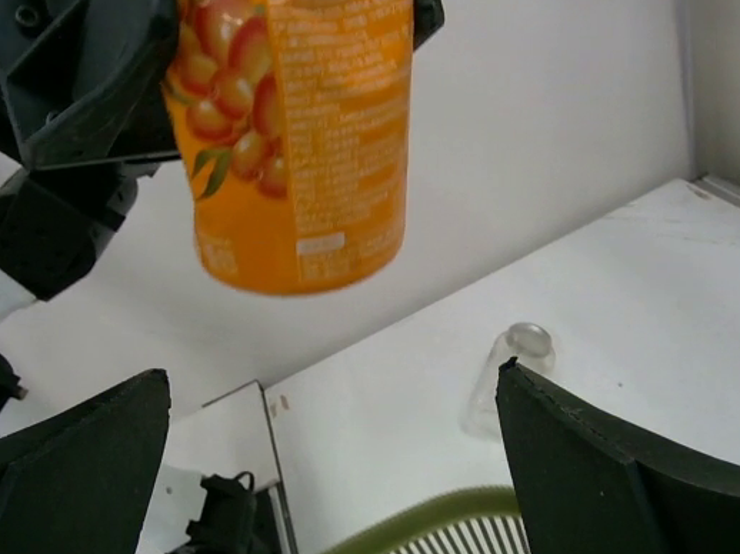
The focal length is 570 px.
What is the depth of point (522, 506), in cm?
12.9
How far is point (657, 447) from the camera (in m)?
0.088
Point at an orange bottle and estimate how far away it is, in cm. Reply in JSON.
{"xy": [287, 83], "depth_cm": 11.7}
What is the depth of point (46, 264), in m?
0.294
